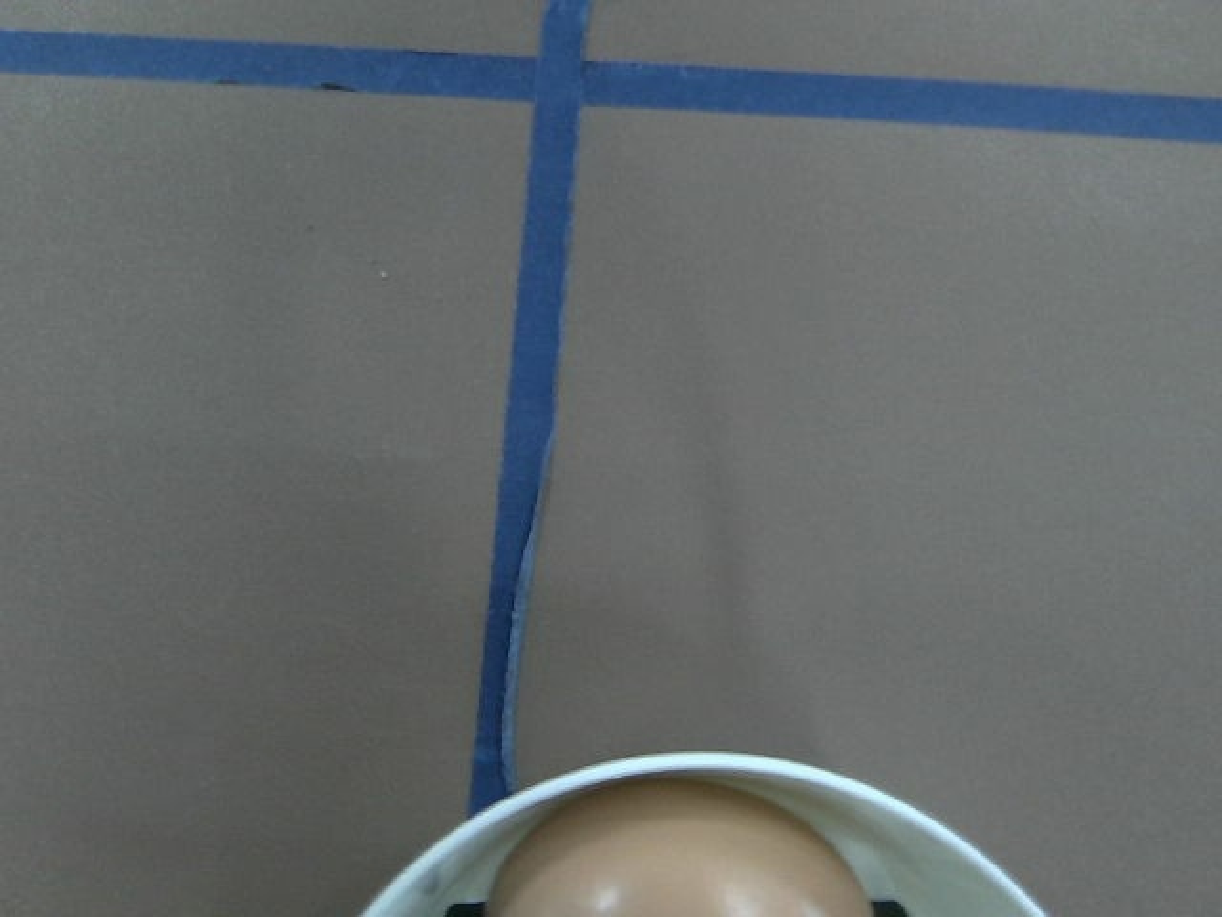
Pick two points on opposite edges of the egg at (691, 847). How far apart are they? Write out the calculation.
Physical size ~ 5.4 cm
Edges: (516, 847), (831, 847)
Apparent size = 831 - 516 = 315 px
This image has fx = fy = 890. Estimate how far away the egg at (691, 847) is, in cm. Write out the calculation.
Depth = focal length * physical size / apparent size = 890 * 5.4 / 315 = 15.3 cm
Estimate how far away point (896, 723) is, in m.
0.171
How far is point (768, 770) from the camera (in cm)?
14.9
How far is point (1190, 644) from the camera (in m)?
0.171
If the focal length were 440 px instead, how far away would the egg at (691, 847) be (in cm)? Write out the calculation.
Depth = focal length * physical size / apparent size = 440 * 5.4 / 315 = 7.5 cm
